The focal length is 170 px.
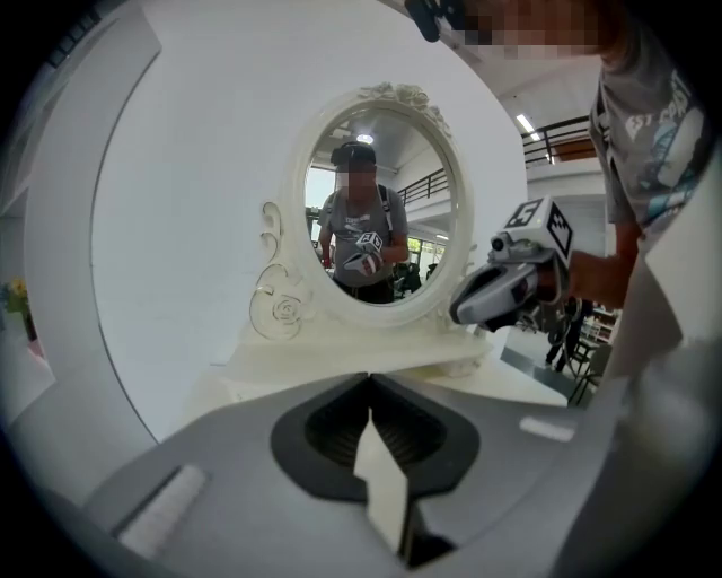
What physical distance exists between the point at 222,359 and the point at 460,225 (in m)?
0.80

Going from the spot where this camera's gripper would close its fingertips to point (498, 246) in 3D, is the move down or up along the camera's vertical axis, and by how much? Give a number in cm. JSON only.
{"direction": "up", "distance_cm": 10.8}

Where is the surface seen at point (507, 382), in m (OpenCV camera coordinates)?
(0.486, 0.322, 0.430)

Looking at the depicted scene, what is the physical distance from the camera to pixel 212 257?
0.29 meters

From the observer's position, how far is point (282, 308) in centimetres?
35.7

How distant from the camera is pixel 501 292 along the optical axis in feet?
0.47

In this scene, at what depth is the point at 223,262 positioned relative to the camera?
0.30 meters

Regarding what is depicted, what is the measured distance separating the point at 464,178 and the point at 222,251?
696 millimetres

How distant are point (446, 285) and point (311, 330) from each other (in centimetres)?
41.8

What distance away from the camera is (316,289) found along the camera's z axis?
376 millimetres

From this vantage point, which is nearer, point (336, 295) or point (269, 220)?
point (269, 220)

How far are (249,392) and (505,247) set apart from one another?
48.3 cm

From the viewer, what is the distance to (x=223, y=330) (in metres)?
0.33

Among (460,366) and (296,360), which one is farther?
(460,366)

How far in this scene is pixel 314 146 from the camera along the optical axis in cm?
29.9

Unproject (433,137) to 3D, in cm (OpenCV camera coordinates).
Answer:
(21.9, -47.5, 40.8)

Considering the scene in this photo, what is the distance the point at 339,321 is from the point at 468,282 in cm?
31.1

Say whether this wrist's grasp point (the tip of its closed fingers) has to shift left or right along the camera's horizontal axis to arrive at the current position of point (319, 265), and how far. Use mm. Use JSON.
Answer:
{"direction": "left", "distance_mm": 106}

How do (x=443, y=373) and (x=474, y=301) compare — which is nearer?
(x=474, y=301)

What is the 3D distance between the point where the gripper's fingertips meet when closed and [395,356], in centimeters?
33.6

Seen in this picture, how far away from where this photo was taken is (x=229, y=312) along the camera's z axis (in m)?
0.33

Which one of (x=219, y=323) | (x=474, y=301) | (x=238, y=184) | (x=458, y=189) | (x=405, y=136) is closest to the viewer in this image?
(x=474, y=301)

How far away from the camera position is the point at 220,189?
26.6cm

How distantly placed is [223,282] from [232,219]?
5.44 inches

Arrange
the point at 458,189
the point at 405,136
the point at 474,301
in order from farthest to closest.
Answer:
the point at 458,189 → the point at 405,136 → the point at 474,301

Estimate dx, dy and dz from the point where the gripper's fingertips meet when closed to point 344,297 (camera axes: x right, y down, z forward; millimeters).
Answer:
(-55, -29, 296)

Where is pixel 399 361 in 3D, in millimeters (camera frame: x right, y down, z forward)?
(87, 181, 389)
